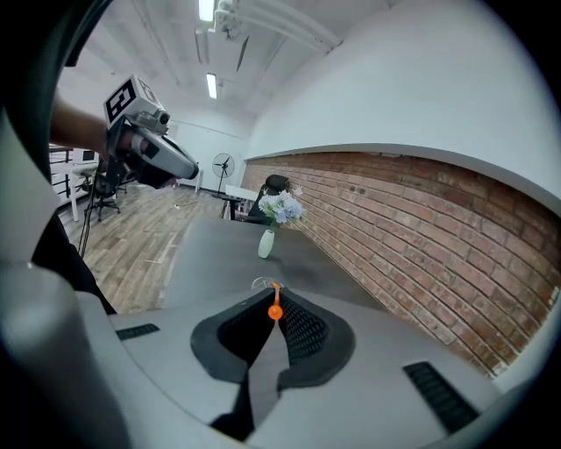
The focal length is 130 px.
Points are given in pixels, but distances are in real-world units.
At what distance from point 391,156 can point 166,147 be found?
0.865 meters

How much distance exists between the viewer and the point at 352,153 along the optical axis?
756mm

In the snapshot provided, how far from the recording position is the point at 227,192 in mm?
1764

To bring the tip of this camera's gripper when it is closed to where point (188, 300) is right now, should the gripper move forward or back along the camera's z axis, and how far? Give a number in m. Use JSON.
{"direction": "forward", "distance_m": 0.168}

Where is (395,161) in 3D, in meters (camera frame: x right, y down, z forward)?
(0.582, -0.314, 0.511)

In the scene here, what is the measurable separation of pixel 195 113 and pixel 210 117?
0.513 metres

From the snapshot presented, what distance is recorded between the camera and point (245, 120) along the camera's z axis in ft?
11.901

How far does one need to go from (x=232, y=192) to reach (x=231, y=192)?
2.1 centimetres

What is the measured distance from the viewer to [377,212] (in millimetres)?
591

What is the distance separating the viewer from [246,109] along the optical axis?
11.345ft

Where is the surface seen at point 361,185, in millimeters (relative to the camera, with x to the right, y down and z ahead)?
(471, -223, 689)

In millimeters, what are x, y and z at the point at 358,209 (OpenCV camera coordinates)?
(445, -83, 690)

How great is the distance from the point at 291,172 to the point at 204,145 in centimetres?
381.7

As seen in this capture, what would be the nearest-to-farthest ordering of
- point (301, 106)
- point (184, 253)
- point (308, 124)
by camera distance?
1. point (184, 253)
2. point (308, 124)
3. point (301, 106)

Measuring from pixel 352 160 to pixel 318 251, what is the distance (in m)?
0.636

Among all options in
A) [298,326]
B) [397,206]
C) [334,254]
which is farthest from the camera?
[334,254]

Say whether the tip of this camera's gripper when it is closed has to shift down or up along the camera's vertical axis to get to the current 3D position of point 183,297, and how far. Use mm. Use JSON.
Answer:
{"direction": "down", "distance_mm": 141}

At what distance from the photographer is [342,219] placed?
30.94 inches

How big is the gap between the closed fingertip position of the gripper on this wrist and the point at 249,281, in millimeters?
363

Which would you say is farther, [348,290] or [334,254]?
[334,254]

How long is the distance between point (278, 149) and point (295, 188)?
0.645 m

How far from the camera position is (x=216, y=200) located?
370.1 centimetres

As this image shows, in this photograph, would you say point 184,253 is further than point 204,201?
No

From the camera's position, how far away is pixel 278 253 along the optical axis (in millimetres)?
661

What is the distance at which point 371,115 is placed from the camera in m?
0.502

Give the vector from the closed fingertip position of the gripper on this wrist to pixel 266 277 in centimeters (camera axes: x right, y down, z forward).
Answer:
(-4.5, 14.8, 36.7)

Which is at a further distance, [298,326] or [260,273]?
[260,273]
